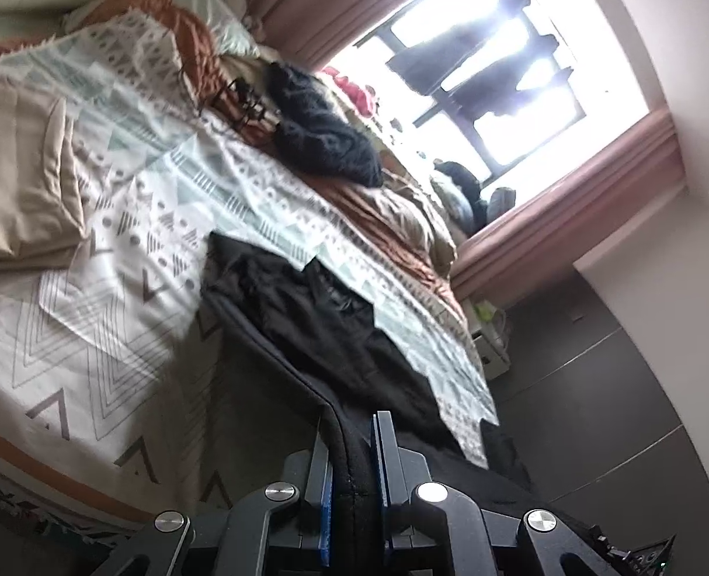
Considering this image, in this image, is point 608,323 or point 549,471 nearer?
point 549,471

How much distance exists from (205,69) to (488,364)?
6.527 ft

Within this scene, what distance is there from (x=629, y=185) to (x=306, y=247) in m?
2.143

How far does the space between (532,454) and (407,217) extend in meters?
1.410

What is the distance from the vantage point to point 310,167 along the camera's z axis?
1.001 m

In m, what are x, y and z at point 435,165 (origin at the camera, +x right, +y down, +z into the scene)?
(0.556, -0.861, 2.346)

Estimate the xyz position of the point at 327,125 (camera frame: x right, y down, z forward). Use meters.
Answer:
(-0.089, -0.549, 1.120)

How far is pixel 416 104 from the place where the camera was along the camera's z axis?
2440 millimetres

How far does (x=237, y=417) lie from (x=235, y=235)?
34.4 centimetres

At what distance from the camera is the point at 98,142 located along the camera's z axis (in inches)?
16.31

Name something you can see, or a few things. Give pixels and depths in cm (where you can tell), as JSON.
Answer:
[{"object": "patterned bedspread", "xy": [116, 297], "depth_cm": 30.8}, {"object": "window", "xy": [501, 69]}, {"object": "black jacket", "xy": [326, 320]}]

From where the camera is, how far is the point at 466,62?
1864 mm

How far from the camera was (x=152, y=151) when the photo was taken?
0.511m

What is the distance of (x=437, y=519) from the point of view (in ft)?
0.214

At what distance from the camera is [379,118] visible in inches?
77.94

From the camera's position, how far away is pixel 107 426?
0.223 metres

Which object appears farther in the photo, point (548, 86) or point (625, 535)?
point (548, 86)

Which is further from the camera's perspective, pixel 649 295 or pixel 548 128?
pixel 548 128
